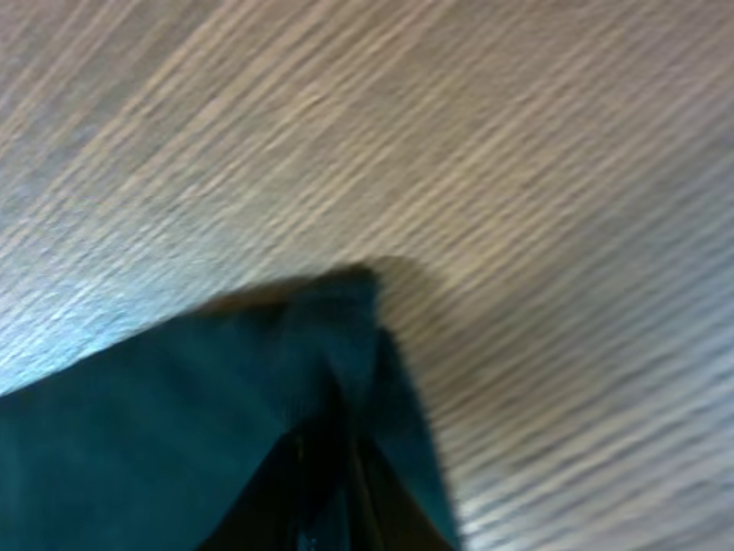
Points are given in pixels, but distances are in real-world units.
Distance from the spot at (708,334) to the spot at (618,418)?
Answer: Going straight from the spot at (618,418) to the spot at (708,334) covers 2.2 cm.
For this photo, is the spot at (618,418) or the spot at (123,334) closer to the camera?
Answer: From the camera's viewpoint, the closer of the spot at (618,418) and the spot at (123,334) is the spot at (618,418).
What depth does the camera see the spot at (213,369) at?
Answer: The distance between the lens and the spot at (213,369) is 11.3 cm.
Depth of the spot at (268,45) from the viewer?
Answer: In this image, the depth of the spot at (268,45) is roughly 10.7 cm.
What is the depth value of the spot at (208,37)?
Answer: From the lens, the spot at (208,37) is about 11.0 cm away.
